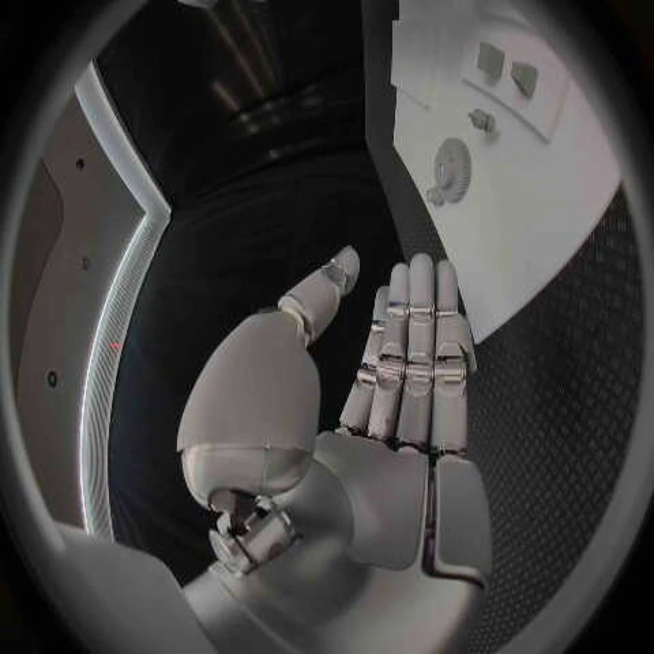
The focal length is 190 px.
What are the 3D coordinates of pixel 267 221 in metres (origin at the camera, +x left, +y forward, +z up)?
(0.402, 1.082, 0.545)

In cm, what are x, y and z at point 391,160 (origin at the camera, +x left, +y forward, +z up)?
(-16.1, 38.8, 34.6)

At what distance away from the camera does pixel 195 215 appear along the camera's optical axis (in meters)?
1.225

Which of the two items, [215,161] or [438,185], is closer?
[438,185]

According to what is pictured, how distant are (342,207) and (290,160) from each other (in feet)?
2.336

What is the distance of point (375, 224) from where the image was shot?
1.013 meters

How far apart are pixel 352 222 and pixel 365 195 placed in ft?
0.880

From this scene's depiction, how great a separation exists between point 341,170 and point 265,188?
612 millimetres

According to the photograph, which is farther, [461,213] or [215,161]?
[215,161]

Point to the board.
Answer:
[544,220]

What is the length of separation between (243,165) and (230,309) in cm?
114.3

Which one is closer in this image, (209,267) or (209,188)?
(209,267)

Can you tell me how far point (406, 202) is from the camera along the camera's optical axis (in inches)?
13.89

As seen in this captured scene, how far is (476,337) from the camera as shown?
6.75 inches

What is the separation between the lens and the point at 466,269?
0.582 ft

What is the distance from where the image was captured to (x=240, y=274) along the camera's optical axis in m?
0.933

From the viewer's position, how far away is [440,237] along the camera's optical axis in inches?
9.00

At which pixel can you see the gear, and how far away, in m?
[451, 169], 0.146 m

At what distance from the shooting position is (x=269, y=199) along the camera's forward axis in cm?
117.7
